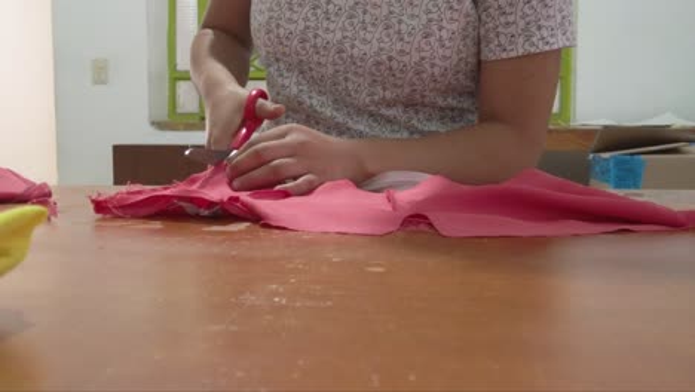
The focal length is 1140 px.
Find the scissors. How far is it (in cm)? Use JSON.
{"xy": [239, 137], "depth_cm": 139.6}
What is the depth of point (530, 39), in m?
1.356
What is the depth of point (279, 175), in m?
1.298
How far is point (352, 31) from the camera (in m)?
1.477
